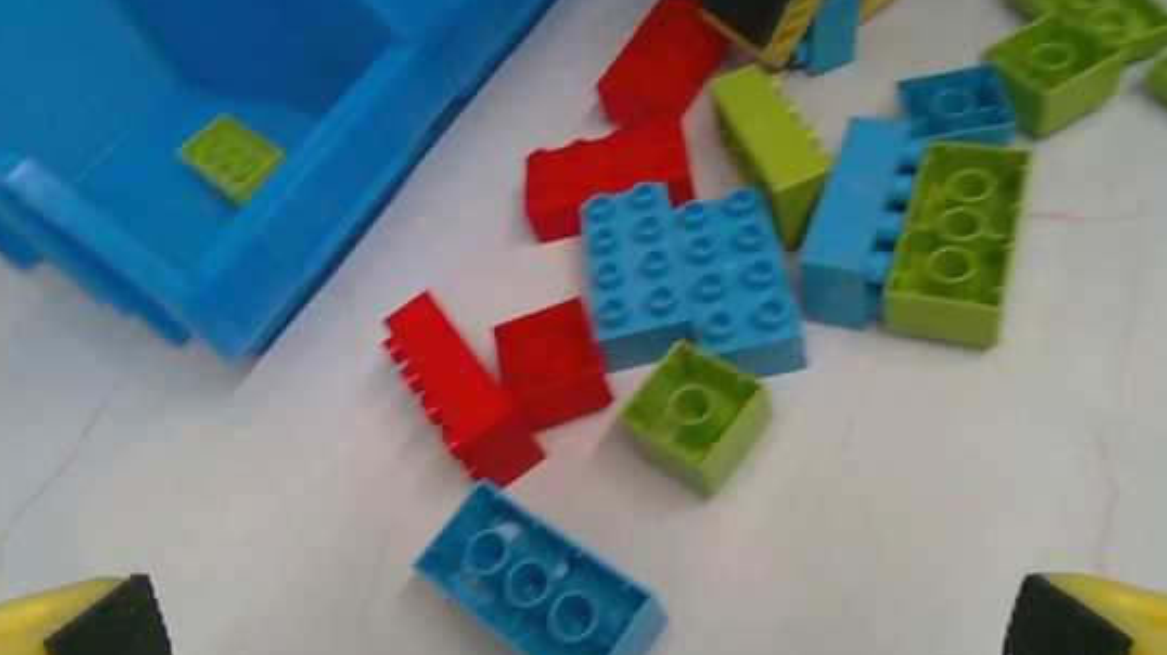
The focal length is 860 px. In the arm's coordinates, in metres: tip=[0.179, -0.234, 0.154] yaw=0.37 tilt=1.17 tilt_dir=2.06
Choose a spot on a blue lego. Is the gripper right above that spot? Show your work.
Blue lego: pixel (547, 597)
Spot straight below the gripper: below the picture
Offset right in the picture ≈ -0.044 m
Offset up in the picture ≈ 0.052 m
Picture right, in the arm's axes = (cos(yaw), sin(yaw)) = (cos(0.37), sin(0.37)) = (0.932, 0.362)
Picture up, in the arm's axes = (-sin(yaw), cos(yaw)) = (-0.362, 0.932)
Move = offset right × picture right + offset up × picture up = -0.044 × (0.932, 0.362) + 0.052 × (-0.362, 0.932) = (-0.060, 0.033) m
Target = tip + move = (0.179, -0.234) + (-0.060, 0.033) = (0.119, -0.201) m
Distance to move = √((-0.060)² + 0.033²) = 0.068 m
Lined up (within 0.02 m)? 0.068 ≥ 0.02, so no
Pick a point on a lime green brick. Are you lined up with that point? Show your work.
Lime green brick: pixel (951, 261)
Spot straight below the gripper: below the picture
Offset right in the picture ≈ 0.081 m
Offset up in the picture ≈ 0.140 m
Picture right, in the arm's axes = (cos(yaw), sin(yaw)) = (cos(0.37), sin(0.37)) = (0.932, 0.362)
Picture up, in the arm's axes = (-sin(yaw), cos(yaw)) = (-0.362, 0.932)
Move = offset right × picture right + offset up × picture up = 0.081 × (0.932, 0.362) + 0.140 × (-0.362, 0.932) = (0.025, 0.160) m
Target = tip + move = (0.179, -0.234) + (0.025, 0.160) = (0.204, -0.074) m
Distance to move = √(0.025² + 0.160²) = 0.162 m
Lined up (within 0.02 m)? 0.162 ≥ 0.02, so no
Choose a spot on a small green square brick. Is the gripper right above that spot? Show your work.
Small green square brick: pixel (697, 417)
Spot straight below the gripper: below the picture
Offset right in the picture ≈ -0.001 m
Offset up in the picture ≈ 0.105 m
Picture right, in the arm's axes = (cos(yaw), sin(yaw)) = (cos(0.37), sin(0.37)) = (0.932, 0.362)
Picture up, in the arm's axes = (-sin(yaw), cos(yaw)) = (-0.362, 0.932)
Move = offset right × picture right + offset up × picture up = -0.001 × (0.932, 0.362) + 0.105 × (-0.362, 0.932) = (-0.039, 0.097) m
Target = tip + move = (0.179, -0.234) + (-0.039, 0.097) = (0.140, -0.137) m
Distance to move = √((-0.039)² + 0.097²) = 0.105 m
Lined up (within 0.02 m)? 0.105 ≥ 0.02, so no
